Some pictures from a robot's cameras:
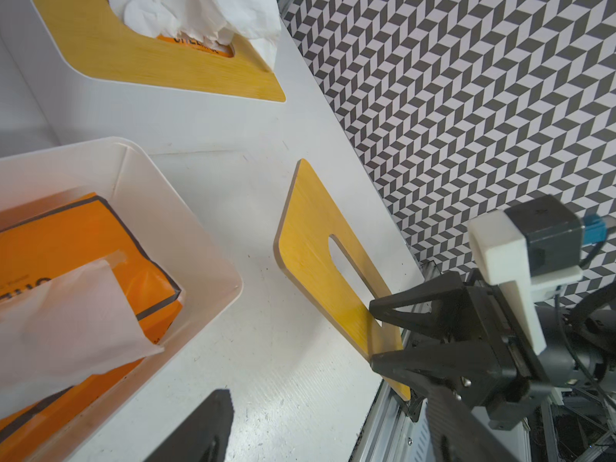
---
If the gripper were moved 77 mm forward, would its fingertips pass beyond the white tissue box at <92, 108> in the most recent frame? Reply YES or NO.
NO.
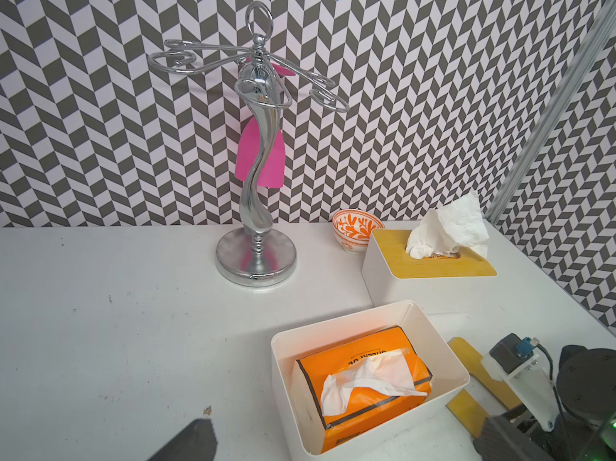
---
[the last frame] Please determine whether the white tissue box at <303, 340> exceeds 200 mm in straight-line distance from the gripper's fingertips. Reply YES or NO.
YES.
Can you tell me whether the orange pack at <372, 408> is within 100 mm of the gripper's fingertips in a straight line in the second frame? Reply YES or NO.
NO.
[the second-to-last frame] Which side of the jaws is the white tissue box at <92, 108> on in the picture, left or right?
Left.
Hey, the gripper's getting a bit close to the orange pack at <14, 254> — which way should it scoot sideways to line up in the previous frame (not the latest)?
Left.
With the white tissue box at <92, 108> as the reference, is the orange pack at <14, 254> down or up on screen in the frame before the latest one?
Down.
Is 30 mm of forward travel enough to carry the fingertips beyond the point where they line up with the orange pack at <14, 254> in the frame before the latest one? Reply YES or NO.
NO.
